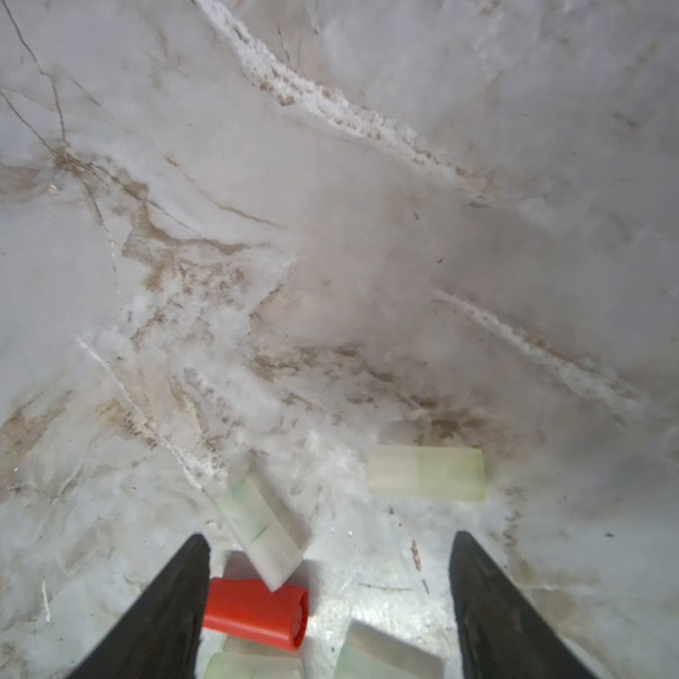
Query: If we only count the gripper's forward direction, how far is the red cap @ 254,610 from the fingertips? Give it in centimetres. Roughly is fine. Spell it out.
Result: Two centimetres
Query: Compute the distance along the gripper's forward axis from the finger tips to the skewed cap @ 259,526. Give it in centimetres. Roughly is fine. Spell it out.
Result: Three centimetres
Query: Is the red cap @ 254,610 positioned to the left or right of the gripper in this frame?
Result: Left
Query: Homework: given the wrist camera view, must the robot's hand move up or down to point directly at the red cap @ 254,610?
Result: Down
